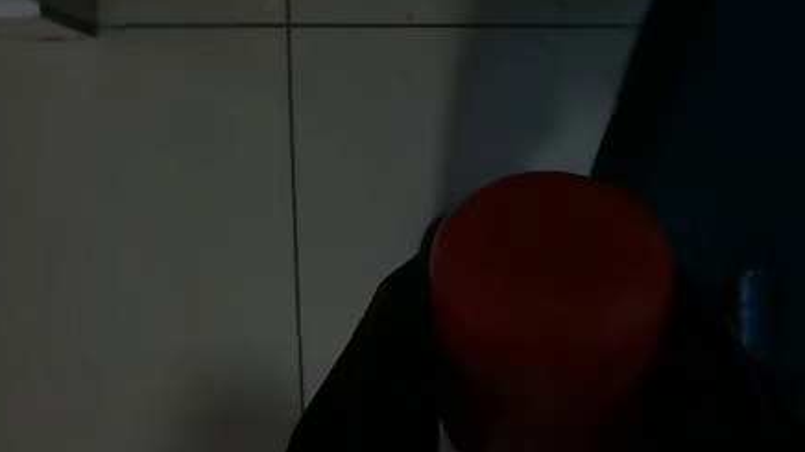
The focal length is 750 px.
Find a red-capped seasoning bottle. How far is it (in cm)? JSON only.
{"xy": [551, 266], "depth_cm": 7.2}
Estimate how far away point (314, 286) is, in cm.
67.3
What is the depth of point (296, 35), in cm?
64.8
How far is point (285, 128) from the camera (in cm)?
65.5
